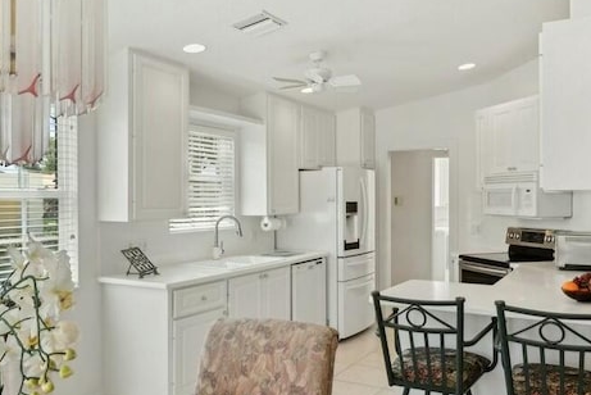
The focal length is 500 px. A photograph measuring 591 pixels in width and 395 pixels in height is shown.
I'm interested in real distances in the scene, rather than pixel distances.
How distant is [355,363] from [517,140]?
243cm

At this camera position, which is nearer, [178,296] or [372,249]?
[178,296]

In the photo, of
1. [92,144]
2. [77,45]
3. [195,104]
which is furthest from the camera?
[195,104]

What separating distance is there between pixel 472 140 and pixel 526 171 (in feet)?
4.26

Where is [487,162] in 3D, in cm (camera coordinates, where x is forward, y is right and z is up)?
(481, 185, 34)

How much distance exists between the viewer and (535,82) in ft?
15.4

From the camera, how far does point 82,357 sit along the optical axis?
11.4 feet

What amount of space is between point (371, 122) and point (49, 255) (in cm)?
544

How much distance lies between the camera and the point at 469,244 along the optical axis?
553 centimetres

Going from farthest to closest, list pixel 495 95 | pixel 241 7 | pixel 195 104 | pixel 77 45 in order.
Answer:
pixel 495 95
pixel 195 104
pixel 241 7
pixel 77 45

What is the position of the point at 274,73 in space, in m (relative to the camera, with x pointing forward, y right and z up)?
(4.36, -0.18, 1.07)

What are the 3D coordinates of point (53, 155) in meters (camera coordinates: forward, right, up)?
(3.37, -1.60, 0.28)

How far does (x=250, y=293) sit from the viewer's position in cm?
406

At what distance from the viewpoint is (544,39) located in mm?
3138

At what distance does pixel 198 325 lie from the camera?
3.52m

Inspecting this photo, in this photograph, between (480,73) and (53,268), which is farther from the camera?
(480,73)

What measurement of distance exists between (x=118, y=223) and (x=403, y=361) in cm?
230

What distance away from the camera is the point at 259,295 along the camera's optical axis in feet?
13.7

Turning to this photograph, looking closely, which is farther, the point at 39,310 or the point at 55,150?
the point at 55,150

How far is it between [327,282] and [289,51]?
7.92 ft

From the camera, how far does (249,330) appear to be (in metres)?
1.76

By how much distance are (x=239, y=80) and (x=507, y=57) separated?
95.6 inches

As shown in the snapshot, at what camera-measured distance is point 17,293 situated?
2.96ft
